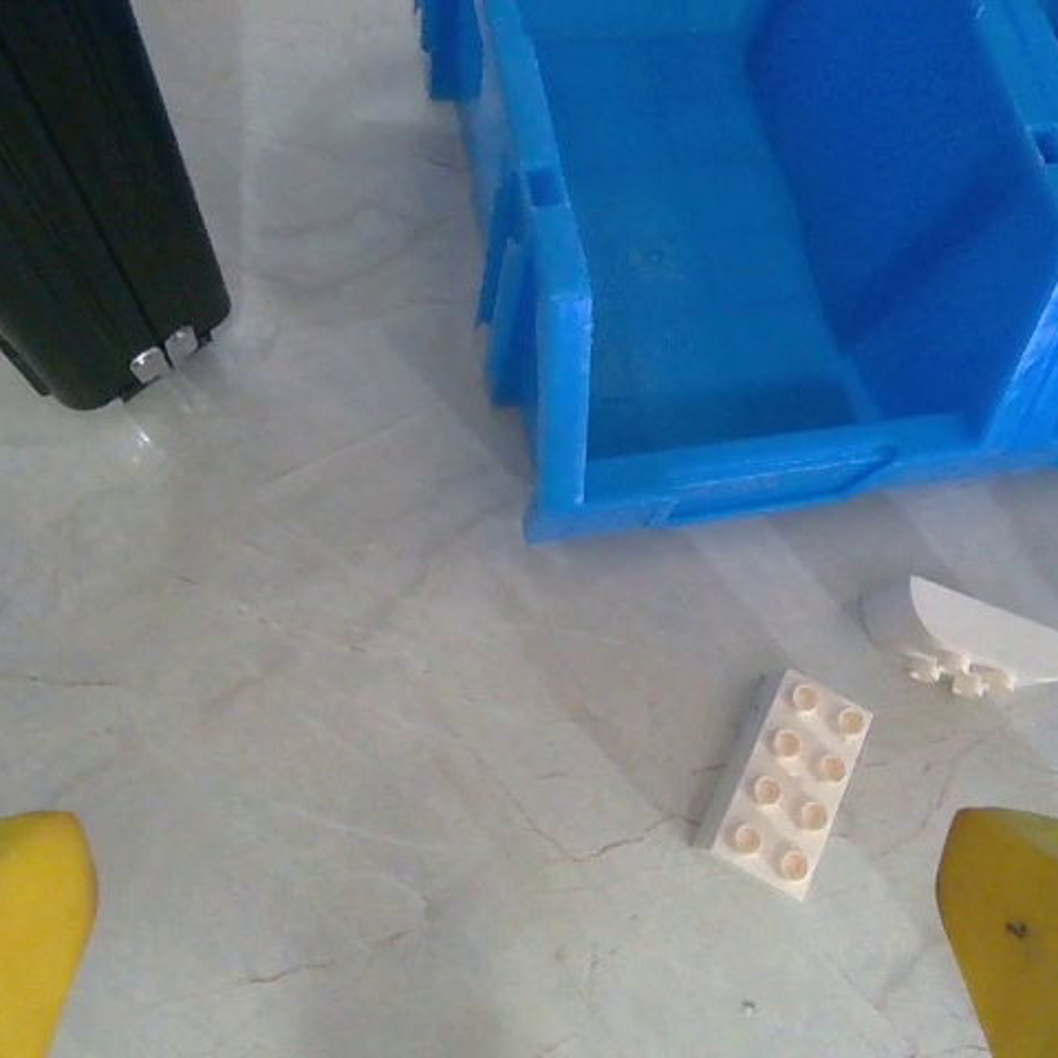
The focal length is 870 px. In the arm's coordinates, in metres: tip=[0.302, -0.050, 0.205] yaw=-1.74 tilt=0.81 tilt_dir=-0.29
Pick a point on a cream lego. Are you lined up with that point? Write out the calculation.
Cream lego: pixel (785, 785)
Where the gripper would land if it went straight down: (434, 849)
Gap right in the image: about 0.108 m
Gap up in the image: about 0.017 m
Image right, in the arm's axes = (cos(yaw), sin(yaw)) = (cos(-1.74), sin(-1.74)) = (-0.168, -0.986)
Image up, in the arm's axes = (-sin(yaw), cos(yaw)) = (0.986, -0.168)
Move = gap right * image right + gap up * image up = 0.108 * (-0.168, -0.986) + 0.017 * (0.986, -0.168) = (-0.001, -0.109) m
Goal = tip + move = (0.302, -0.050) + (-0.001, -0.109) = (0.301, -0.159) m
Length of the move = sqrt((-0.001)^2 + (-0.109)^2) = 0.109 m
Lined up (within 0.02 m)? 0.109 >= 0.02, so no
